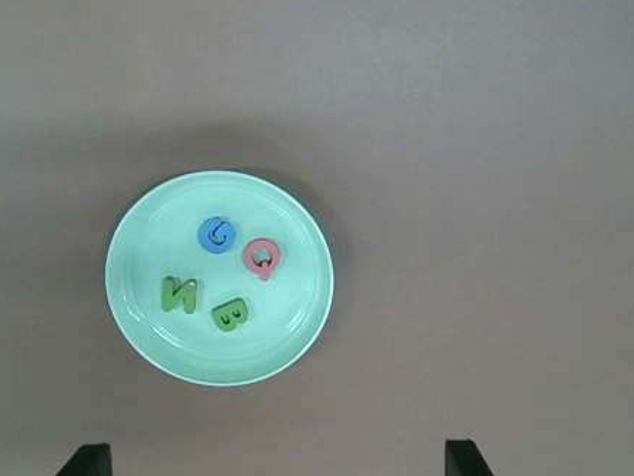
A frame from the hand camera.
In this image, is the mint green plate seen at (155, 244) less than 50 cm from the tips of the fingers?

yes

